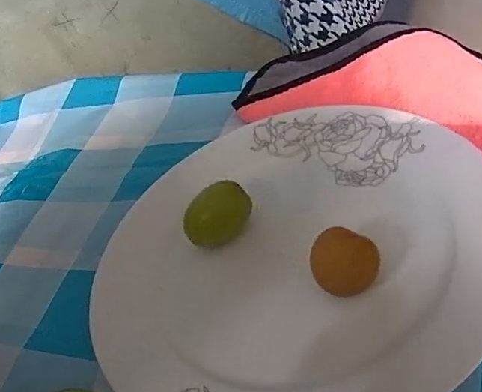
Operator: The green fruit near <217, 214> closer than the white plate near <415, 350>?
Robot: no
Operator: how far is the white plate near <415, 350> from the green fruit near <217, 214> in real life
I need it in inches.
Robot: ~4.6 in
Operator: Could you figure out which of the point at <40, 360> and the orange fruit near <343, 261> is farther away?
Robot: the point at <40, 360>
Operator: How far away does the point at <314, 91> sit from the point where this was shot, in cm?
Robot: ~34.5 cm
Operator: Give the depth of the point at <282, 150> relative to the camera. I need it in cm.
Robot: ~31.3 cm
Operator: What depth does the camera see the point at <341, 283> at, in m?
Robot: ~0.229 m
